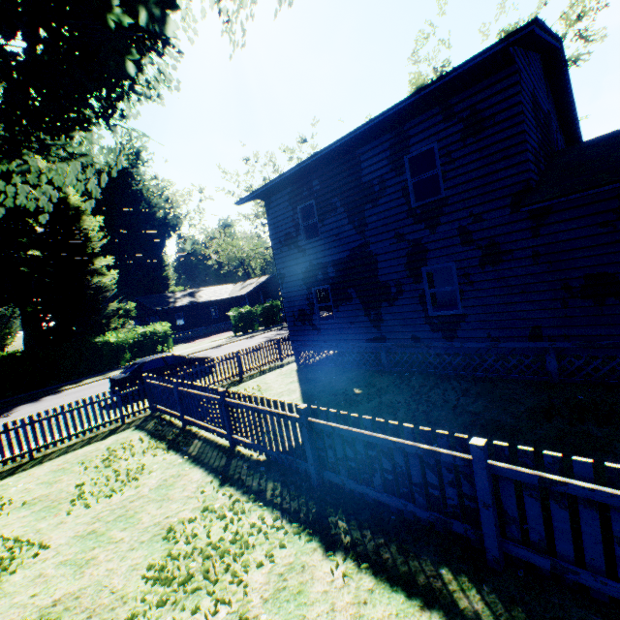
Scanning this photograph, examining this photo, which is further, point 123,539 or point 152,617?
point 123,539

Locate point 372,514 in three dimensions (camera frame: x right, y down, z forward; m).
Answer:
(0.93, 3.05, 4.62)

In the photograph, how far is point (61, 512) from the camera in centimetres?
624

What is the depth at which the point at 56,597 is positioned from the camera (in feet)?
14.0

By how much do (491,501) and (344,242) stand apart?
9.69m

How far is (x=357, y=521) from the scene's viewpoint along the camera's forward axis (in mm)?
4613

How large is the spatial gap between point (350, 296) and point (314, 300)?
1.95 metres

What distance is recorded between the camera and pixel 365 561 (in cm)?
394

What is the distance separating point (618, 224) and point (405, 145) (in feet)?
18.9

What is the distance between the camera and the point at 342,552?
4133 mm

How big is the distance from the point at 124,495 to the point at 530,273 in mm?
10813

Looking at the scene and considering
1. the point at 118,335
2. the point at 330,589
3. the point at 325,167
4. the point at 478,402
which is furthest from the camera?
the point at 118,335

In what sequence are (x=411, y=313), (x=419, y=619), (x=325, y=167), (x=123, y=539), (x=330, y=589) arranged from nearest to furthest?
(x=419, y=619)
(x=330, y=589)
(x=123, y=539)
(x=411, y=313)
(x=325, y=167)

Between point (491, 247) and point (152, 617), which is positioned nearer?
point (152, 617)

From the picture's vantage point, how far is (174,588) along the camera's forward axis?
3.99 metres

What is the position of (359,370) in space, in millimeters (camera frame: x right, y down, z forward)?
(1980, 2403, 12305)

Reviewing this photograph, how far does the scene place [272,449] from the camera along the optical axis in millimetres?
6547

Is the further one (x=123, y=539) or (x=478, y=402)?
(x=478, y=402)

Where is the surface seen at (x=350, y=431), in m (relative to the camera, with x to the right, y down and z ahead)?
(0.63, 1.90, 4.83)

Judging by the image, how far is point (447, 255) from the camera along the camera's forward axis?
9.36 metres

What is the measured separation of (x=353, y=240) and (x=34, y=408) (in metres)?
18.4

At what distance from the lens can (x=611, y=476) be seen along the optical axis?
2770 mm

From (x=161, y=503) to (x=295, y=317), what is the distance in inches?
374
